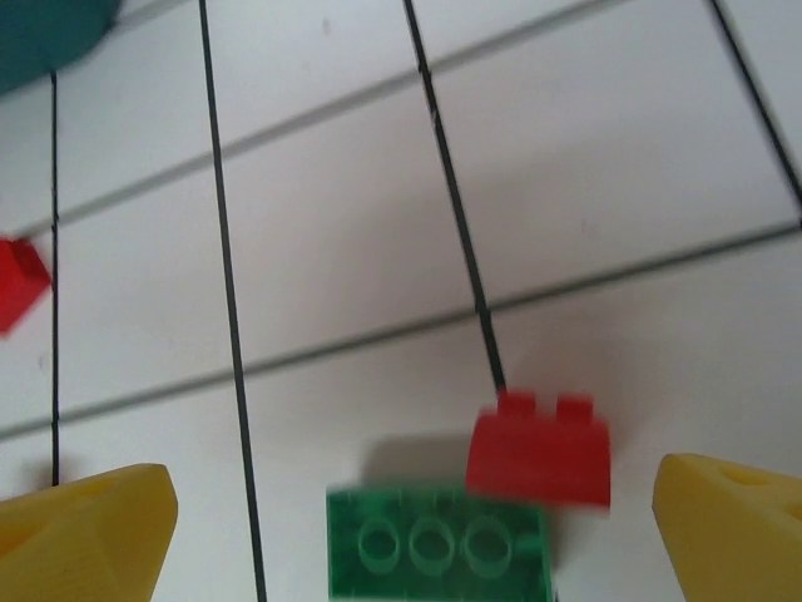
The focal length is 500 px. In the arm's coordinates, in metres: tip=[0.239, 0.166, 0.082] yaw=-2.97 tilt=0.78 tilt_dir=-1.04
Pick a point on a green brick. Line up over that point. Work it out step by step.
Green brick: at (437, 548)
Spot straight below the gripper: (453, 476)
Error right in the image ≈ -0.012 m
Error up in the image ≈ -0.021 m
Image right, in the arm's axes = (cos(yaw), sin(yaw)) = (cos(-2.97), sin(-2.97)) = (-0.985, -0.171)
Image up, in the arm's axes = (-sin(yaw), cos(yaw)) = (0.171, -0.985)
Move = error right · image right + error up · image up = -0.012 · (-0.985, -0.171) + (-0.021) · (0.171, -0.985) = (0.008, 0.023) m
New position = tip + move = (0.239, 0.166) + (0.008, 0.023) = (0.247, 0.189) m
Length of the move = √(0.008² + 0.023²) = 0.024 m
Lined up to begin with (within 0.02 m)? 0.024 ≥ 0.02, so no
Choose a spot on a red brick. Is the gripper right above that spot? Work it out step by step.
Red brick: at (539, 452)
Spot straight below the gripper: (453, 476)
Error right in the image ≈ 0.021 m
Error up in the image ≈ 0.005 m
Image right, in the arm's axes = (cos(yaw), sin(yaw)) = (cos(-2.97), sin(-2.97)) = (-0.985, -0.171)
Image up, in the arm's axes = (-sin(yaw), cos(yaw)) = (0.171, -0.985)
Move = error right · image right + error up · image up = 0.021 · (-0.985, -0.171) + 0.005 · (0.171, -0.985) = (-0.020, -0.009) m
New position = tip + move = (0.239, 0.166) + (-0.020, -0.009) = (0.219, 0.157) m
Length of the move = √((-0.020)² + (-0.009)²) = 0.022 m
Lined up (within 0.02 m)? 0.022 ≥ 0.02, so no
